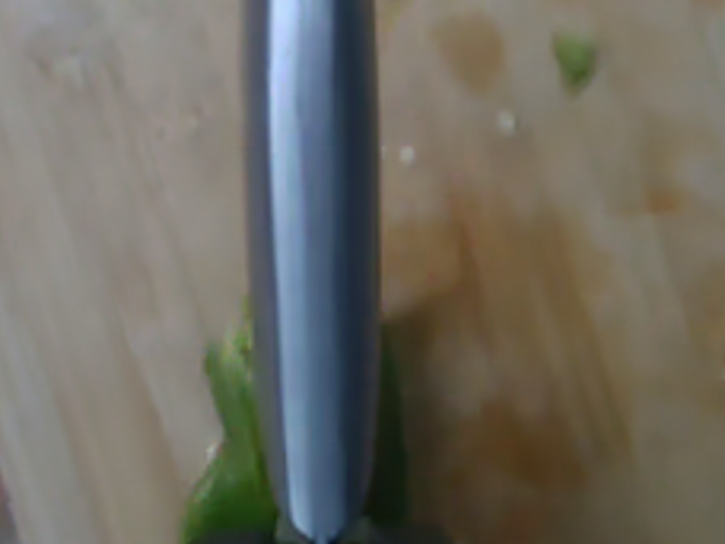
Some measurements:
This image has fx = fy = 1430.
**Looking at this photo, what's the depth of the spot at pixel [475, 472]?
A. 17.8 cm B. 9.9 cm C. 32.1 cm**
C

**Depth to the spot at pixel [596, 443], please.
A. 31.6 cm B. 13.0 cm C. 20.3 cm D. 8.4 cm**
A

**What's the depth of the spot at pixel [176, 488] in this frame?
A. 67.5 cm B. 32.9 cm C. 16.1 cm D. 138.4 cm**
B

